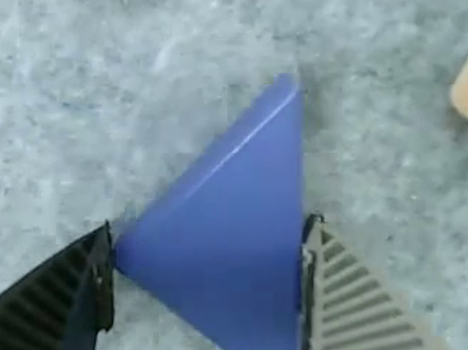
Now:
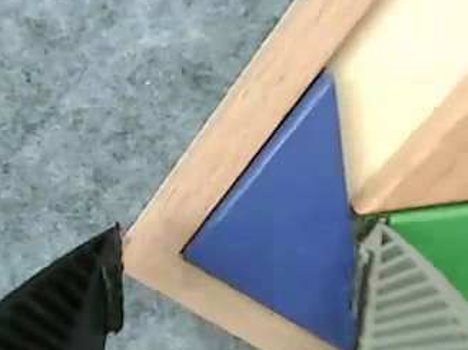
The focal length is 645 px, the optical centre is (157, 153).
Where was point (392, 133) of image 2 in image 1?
out of view
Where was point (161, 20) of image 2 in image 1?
out of view
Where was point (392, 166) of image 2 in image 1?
out of view
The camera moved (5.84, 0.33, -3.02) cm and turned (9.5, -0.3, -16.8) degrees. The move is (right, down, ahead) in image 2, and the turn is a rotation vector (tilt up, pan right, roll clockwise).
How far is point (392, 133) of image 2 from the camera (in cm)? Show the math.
Same point in image 1: out of view, so can't triangulate
Depth by eye ≈ 12.8 cm
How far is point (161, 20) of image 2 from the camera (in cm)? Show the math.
Same point in image 1: out of view, so can't triangulate
Depth by eye ≈ 12.3 cm
